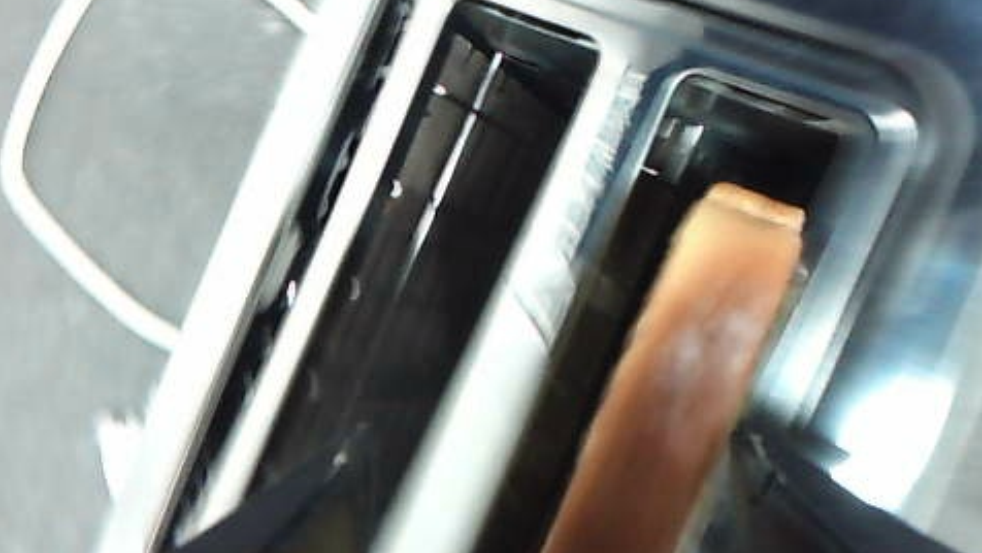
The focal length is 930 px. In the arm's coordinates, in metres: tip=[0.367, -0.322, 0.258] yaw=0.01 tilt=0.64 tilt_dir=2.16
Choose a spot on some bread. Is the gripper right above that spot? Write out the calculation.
Bread: pixel (675, 450)
Going straight down, the gripper lands at: (621, 479)
Error right in the image: about 0.008 m
Error up in the image: about 0.004 m
Image right, in the arm's axes = (cos(yaw), sin(yaw)) = (cos(0.01), sin(0.01)) = (1.000, 0.010)
Image up, in the arm's axes = (-sin(yaw), cos(yaw)) = (-0.010, 1.000)
Move = error right * image right + error up * image up = 0.008 * (1.000, 0.010) + 0.004 * (-0.010, 1.000) = (0.008, 0.004) m
Target = tip + move = (0.367, -0.322) + (0.008, 0.004) = (0.375, -0.318) m
Distance to move = sqrt(0.008^2 + 0.004^2) = 0.009 m
Lined up (within 0.02 m)? 0.009 < 0.02, so yes
